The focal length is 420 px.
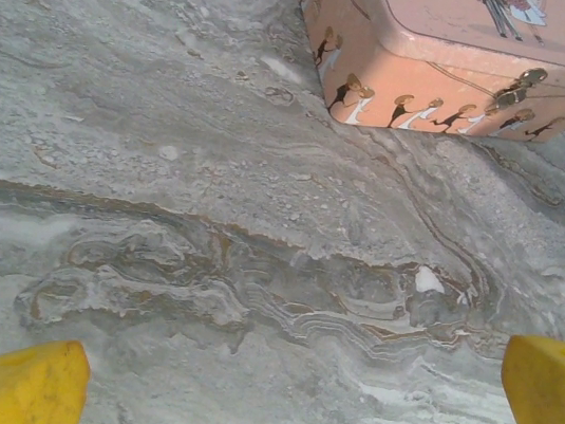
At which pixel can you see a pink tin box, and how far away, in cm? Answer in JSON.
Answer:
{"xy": [451, 25], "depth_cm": 25.0}

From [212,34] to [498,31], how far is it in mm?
195

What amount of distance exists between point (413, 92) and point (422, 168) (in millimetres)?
61

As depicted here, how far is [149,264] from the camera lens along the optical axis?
209 millimetres

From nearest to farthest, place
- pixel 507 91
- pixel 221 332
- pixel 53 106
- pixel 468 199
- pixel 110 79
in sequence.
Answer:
pixel 221 332 < pixel 53 106 < pixel 110 79 < pixel 507 91 < pixel 468 199

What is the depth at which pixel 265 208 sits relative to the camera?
9.72 inches

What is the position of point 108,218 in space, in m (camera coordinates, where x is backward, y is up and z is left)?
(-0.212, -0.003, 0.089)

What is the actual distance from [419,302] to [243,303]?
0.11 m

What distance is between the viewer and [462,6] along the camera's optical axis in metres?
0.27

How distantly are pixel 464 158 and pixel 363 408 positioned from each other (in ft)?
0.71

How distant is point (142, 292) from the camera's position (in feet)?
0.66

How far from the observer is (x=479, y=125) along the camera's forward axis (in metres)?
0.33

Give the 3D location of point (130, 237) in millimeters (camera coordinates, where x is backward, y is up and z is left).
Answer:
(-212, -13, 77)

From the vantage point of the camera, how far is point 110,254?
0.670 feet

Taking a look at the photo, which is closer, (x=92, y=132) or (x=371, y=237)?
(x=92, y=132)

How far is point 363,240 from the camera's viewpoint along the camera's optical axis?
262mm

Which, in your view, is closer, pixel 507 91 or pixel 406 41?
pixel 406 41

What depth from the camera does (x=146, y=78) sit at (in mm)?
257
